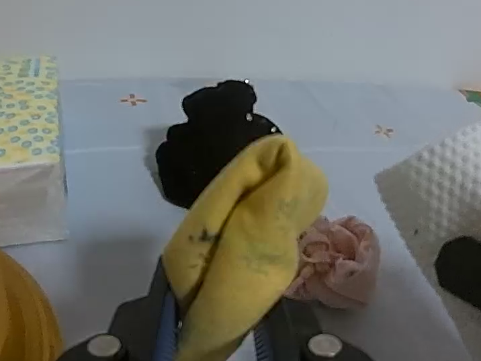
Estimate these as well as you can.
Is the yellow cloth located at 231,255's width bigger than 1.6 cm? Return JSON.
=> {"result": true}
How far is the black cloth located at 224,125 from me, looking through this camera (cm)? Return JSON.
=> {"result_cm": 21.2}
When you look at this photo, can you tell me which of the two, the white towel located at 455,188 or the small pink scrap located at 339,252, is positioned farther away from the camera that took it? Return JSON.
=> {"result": "small pink scrap"}
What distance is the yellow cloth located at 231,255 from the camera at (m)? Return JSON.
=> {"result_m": 0.086}
